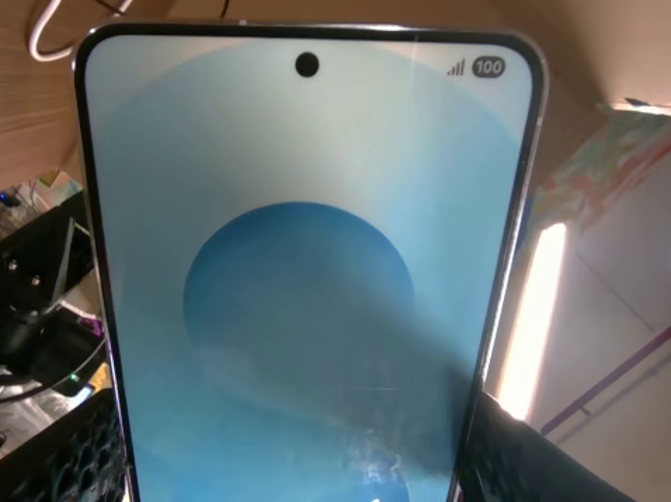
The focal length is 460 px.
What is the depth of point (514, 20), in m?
0.824
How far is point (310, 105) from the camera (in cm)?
7.0
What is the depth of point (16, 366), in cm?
45.0
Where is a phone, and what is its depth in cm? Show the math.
Pixel: (308, 152)
Edges: (97, 262), (508, 262)
Apparent size = 508 − 97 = 411 px
Real size ≈ 7.0 cm
Depth = focal length × real size ÷ apparent size = 460 × 7.0 ÷ 411 = 7.8 cm
